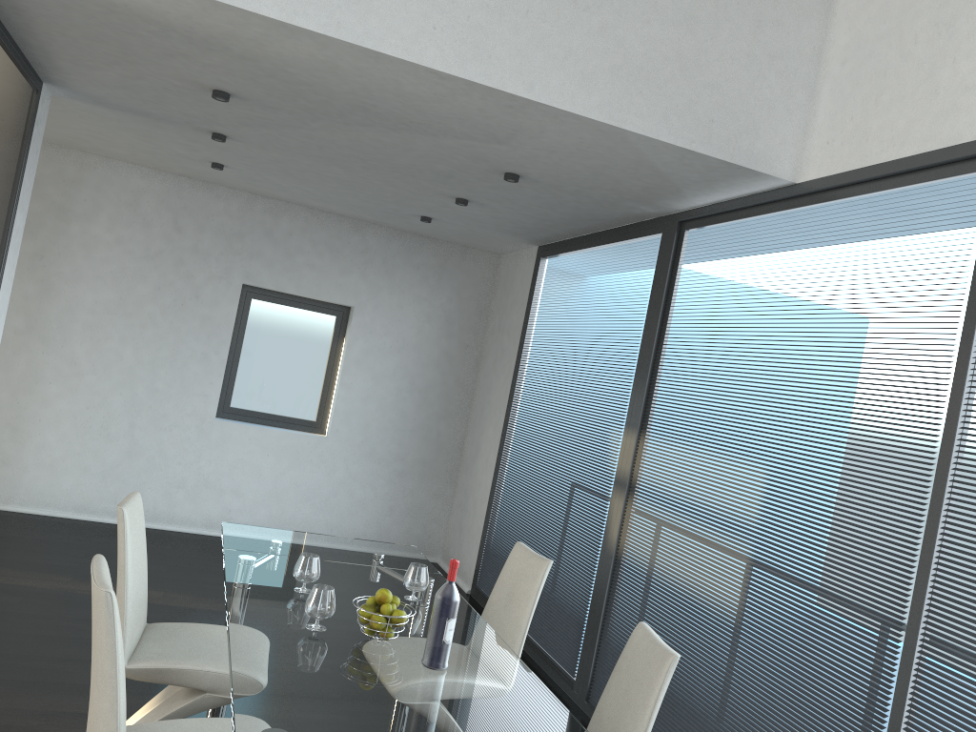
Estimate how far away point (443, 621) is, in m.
2.518
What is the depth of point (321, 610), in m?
2.647
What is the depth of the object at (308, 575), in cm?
307.5
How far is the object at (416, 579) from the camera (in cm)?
325.4
